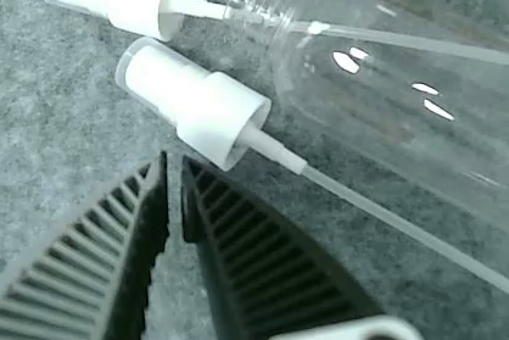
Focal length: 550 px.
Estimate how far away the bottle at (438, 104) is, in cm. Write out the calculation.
Real span ≈ 4.5 cm
Endpoints: (401, 175), (475, 36)
Apparent span = √((475 - 401)² + (175 - 36)²) = 157 px
Distance from the camera = focal length × real span / apparent span = 550 × 4.5 / 157 = 15.8 cm
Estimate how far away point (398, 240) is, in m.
0.156
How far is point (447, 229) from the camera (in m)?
0.155
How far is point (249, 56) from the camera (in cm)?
17.4
